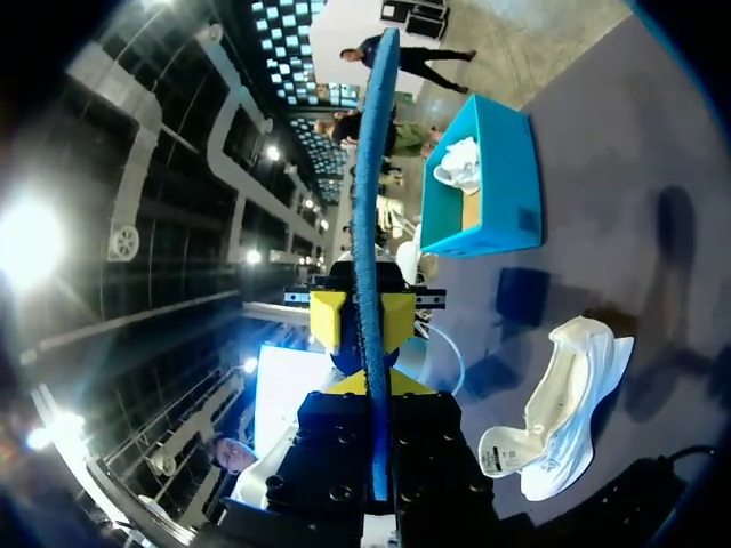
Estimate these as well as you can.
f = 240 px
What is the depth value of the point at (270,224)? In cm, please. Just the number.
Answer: 641.6
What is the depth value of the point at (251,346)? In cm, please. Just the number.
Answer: 587.8
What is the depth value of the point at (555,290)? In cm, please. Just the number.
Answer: 32.6
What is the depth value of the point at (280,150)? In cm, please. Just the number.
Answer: 594.3
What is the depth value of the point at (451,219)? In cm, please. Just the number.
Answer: 71.9
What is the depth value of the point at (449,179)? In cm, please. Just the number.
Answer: 62.3
